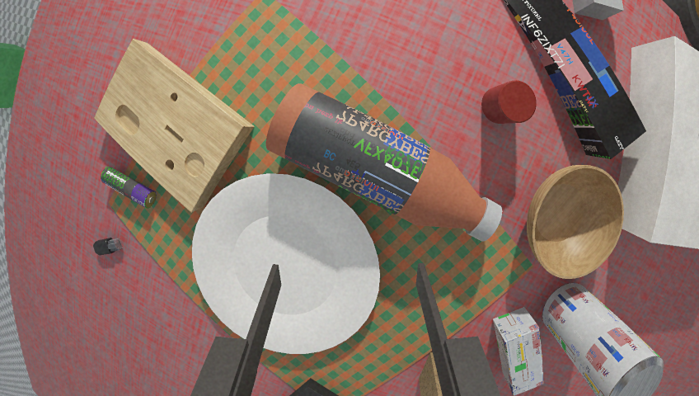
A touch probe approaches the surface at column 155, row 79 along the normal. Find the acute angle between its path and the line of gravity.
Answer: 0 degrees
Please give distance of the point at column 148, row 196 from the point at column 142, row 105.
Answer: 3.3 inches
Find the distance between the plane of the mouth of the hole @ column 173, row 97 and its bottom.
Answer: 0.4 inches
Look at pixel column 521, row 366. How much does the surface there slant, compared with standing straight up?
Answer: 90 degrees
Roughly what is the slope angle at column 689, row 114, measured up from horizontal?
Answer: 0 degrees
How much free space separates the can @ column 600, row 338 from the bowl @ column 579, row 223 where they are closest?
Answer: 1.0 inches
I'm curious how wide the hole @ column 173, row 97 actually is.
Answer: 0.3 inches
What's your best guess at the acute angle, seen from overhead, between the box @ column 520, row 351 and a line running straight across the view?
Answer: 70 degrees
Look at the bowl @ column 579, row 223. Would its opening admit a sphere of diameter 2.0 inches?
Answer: yes
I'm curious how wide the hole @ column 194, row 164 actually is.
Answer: 0.8 inches
